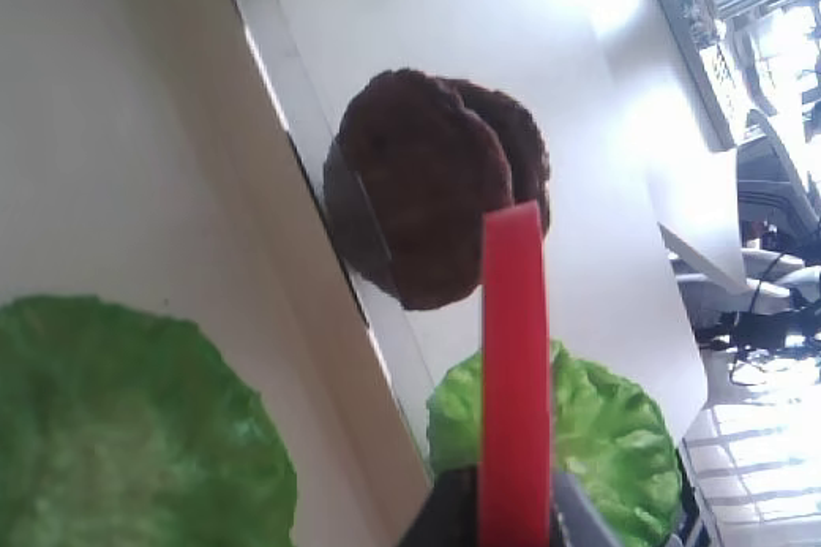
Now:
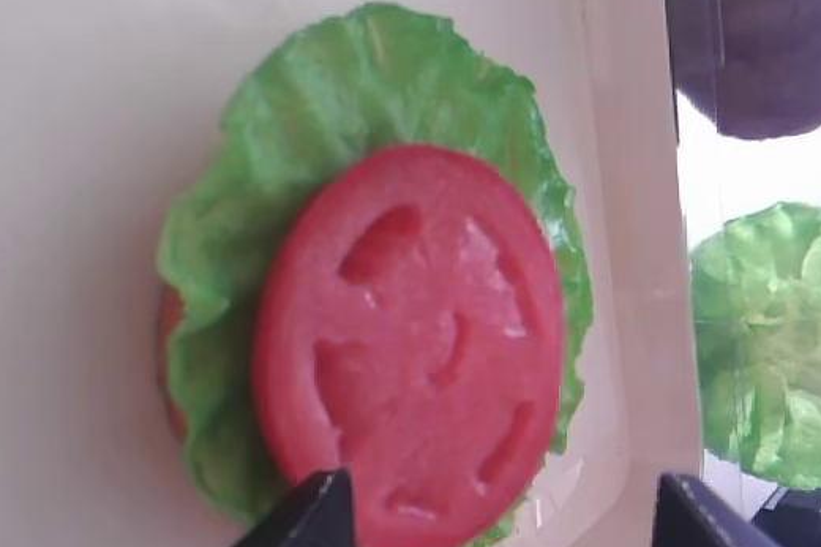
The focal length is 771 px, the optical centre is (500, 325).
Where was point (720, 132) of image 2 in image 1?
[405, 308]
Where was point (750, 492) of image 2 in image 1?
out of view
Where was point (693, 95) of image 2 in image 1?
[376, 283]
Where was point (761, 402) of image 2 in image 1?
hidden
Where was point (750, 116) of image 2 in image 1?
[423, 291]
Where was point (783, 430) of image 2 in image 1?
hidden
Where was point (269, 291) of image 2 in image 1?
out of view
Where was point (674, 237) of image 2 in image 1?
[386, 398]
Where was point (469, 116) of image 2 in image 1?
[136, 358]
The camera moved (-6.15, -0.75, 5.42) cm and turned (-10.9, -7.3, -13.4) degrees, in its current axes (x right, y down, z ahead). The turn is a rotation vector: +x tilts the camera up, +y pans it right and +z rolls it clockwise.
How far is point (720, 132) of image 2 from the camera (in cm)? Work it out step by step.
Same point in image 1: (405, 308)
Lens distortion: small
With the camera's turn undone = (405, 308) rotated by (10.9, 7.3, 13.4) degrees = (526, 150)
Parallax in x = 526 − 720 = -194 px
Pixels from centre = 526 − 500 = 26 px
Depth = (focal length × move right − pixels from centre × move ahead) ÷ parallax = (771 × (-6.15) − 26 × 5.42) ÷ (-194) = (-4741.65 − 140.92) ÷ (-194) = -4882.57 ÷ (-194) = 25.2 cm
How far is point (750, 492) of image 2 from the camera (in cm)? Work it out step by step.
Same point in image 1: out of view, so can't triangulate
Estimated depth ≈ 37.6 cm
